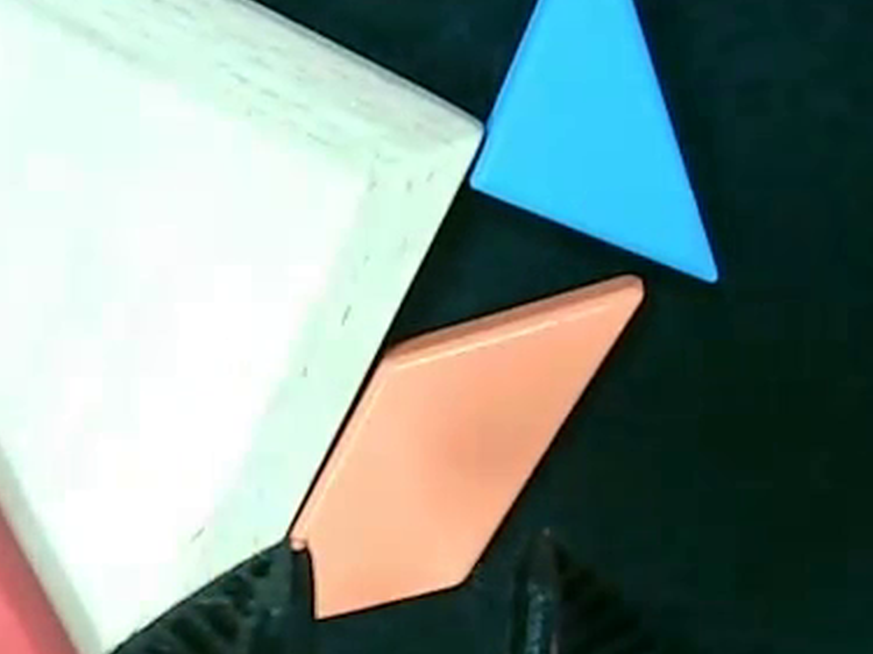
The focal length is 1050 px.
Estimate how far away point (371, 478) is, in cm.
14.9
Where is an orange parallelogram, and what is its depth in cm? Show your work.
Position in the image: (459, 441)
Opposite edges: (332, 615), (528, 304)
Apparent size = sqrt((528 - 332)**2 + (615 - 304)**2) = 368 px
Actual size ~ 5.5 cm
Distance = focal length * actual size / apparent size = 1050 * 5.5 / 368 = 15.7 cm
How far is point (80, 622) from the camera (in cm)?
16.3
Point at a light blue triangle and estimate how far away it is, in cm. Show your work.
Position in the image: (599, 126)
Opposite edges: (481, 140), (659, 84)
Apparent size = sqrt((659 - 481)**2 + (140 - 84)**2) = 187 px
Actual size ~ 2.2 cm
Distance = focal length * actual size / apparent size = 1050 * 2.2 / 187 = 12.4 cm
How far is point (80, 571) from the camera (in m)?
0.160
